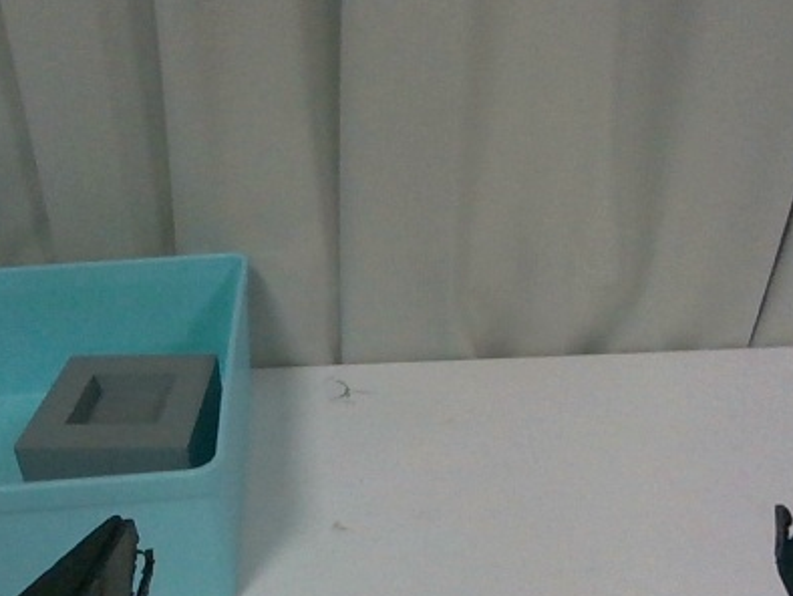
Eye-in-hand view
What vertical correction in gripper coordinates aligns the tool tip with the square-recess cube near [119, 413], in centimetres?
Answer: Down 19.3 centimetres
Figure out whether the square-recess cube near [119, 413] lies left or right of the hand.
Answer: Left
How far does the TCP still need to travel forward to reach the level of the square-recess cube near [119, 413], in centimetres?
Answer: 29.8 centimetres
